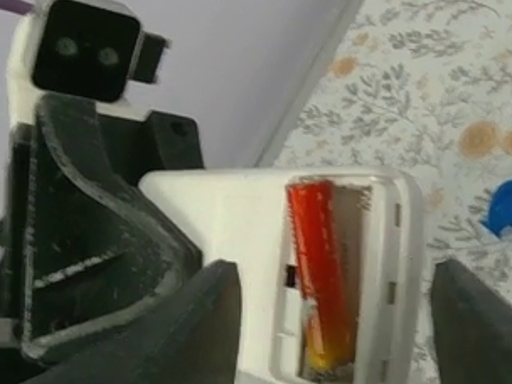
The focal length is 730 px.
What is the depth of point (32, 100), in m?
0.297
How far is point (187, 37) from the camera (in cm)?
82.5
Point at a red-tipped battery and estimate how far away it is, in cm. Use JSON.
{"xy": [329, 346], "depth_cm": 15.8}
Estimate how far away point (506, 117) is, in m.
0.652
